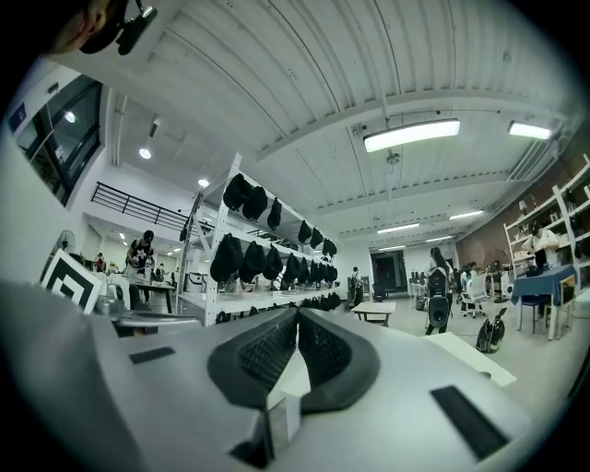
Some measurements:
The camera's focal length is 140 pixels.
<question>What's the camera's distance to pixel (393, 208)?</question>
<answer>It's about 3.25 m away.</answer>
<question>What's the camera's distance to pixel (296, 113)?</question>
<answer>It's about 1.27 m away.</answer>
<question>What's the camera's distance to pixel (267, 116)?</question>
<answer>It's about 1.28 m away.</answer>
<question>What's the camera's distance to pixel (366, 155)?</question>
<answer>It's about 1.79 m away.</answer>
